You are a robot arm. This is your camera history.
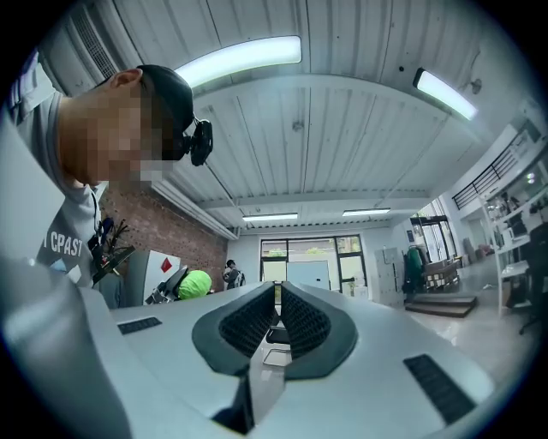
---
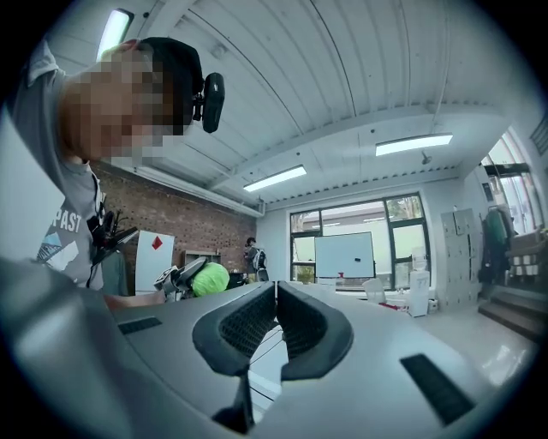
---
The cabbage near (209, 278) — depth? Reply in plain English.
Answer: Roughly 0.27 metres.
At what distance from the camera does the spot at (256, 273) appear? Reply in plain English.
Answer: Close to 2.76 metres.
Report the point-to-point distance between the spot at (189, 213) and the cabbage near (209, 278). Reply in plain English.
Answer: My estimate is 2.79 metres.
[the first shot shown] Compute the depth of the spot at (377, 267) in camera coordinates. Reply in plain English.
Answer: It's roughly 2.99 metres from the lens.
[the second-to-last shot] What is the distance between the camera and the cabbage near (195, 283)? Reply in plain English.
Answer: Depth: 0.28 metres.
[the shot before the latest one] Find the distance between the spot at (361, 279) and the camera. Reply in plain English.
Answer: That's 3.02 metres.
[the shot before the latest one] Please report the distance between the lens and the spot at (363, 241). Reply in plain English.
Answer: The camera is 3.81 metres from the spot at (363, 241).
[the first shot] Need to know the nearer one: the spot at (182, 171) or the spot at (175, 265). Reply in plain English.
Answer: The spot at (175, 265) sits closer.
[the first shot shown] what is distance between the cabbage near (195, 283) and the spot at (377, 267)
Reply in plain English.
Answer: Around 4.29 metres.
